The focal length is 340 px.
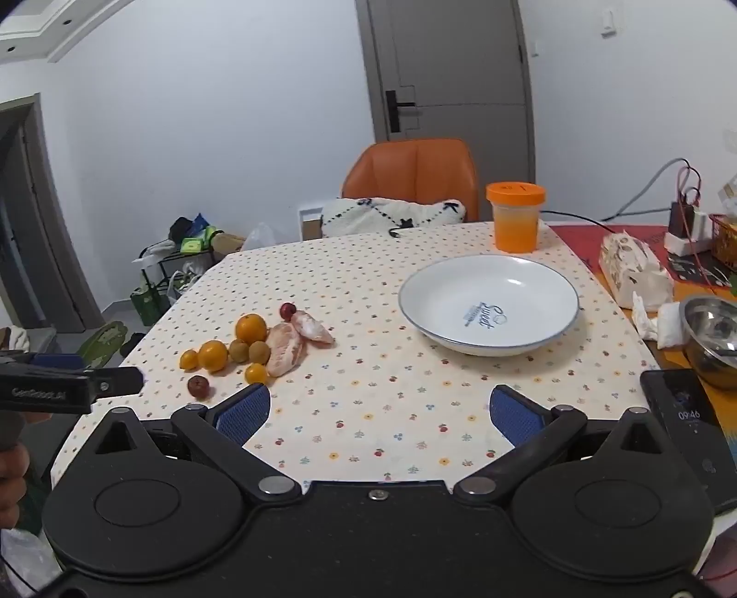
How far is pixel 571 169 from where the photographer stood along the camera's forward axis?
1.287 metres

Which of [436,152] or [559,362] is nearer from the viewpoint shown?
[559,362]

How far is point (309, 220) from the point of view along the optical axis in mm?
1851

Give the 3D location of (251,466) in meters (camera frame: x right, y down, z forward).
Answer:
(-0.026, 0.033, 0.062)

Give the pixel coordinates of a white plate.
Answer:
(489, 306)

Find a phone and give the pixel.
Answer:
[691, 422]

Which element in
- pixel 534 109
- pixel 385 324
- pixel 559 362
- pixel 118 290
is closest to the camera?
pixel 559 362

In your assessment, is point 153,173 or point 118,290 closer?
point 153,173

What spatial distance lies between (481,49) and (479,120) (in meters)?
0.417

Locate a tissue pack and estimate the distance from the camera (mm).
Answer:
(634,269), 341 mm

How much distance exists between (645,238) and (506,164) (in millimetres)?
1336

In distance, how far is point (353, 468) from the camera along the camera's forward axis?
0.246 meters

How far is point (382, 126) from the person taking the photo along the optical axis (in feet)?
5.390

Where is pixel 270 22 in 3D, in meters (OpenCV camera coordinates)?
(-0.590, -1.533, 1.332)

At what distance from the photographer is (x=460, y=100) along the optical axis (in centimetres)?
154.9

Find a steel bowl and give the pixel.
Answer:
[711, 338]

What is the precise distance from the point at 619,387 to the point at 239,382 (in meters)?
0.392

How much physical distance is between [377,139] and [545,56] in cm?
99.5

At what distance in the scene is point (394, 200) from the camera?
1.042m

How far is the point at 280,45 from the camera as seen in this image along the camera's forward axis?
141.2 centimetres

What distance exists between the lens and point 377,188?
1.120m
